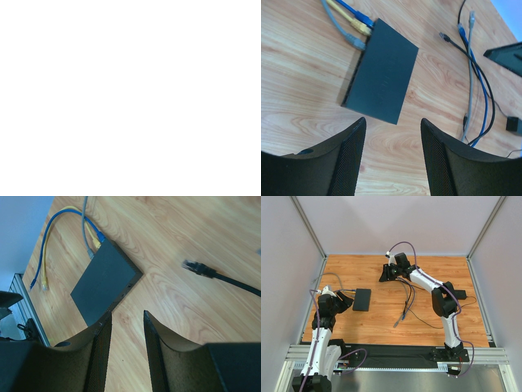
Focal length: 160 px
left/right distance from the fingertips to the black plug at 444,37 Right 0.114 m
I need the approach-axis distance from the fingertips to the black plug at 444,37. 0.259 m
